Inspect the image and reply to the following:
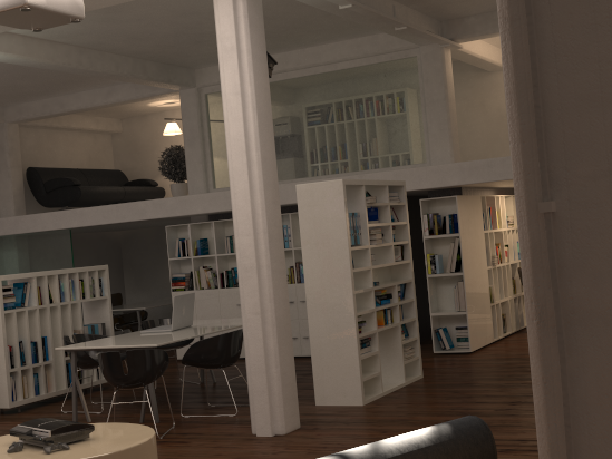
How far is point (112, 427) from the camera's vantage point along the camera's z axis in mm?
8437

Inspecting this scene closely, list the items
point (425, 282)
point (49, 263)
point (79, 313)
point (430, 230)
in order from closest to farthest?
point (79, 313) → point (430, 230) → point (425, 282) → point (49, 263)

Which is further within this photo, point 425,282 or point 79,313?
point 425,282

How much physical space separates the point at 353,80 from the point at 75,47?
4.73 m

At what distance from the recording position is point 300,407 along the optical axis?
12.0m

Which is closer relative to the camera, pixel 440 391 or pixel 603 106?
pixel 603 106

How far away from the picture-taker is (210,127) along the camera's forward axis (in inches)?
721

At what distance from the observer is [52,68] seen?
15.1 metres

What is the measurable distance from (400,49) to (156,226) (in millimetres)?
8932

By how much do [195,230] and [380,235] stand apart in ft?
20.0

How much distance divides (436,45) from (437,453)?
1249 centimetres

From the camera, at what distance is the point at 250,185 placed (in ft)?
34.1

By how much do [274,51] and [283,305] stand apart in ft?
25.4

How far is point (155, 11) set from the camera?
533 inches

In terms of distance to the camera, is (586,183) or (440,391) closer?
(586,183)

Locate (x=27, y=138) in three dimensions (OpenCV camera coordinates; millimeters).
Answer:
(-6091, -1986, 21422)

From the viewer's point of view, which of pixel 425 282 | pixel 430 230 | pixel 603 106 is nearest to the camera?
pixel 603 106

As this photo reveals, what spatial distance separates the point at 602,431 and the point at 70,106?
18056mm

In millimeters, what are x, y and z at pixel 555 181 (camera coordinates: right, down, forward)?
(667, -130, 2667)

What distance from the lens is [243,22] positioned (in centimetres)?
1040

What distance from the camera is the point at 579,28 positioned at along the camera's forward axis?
263 centimetres

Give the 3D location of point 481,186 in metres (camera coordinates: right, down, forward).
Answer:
(2.87, -0.70, 16.34)

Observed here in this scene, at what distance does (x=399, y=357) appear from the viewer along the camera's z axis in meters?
13.0
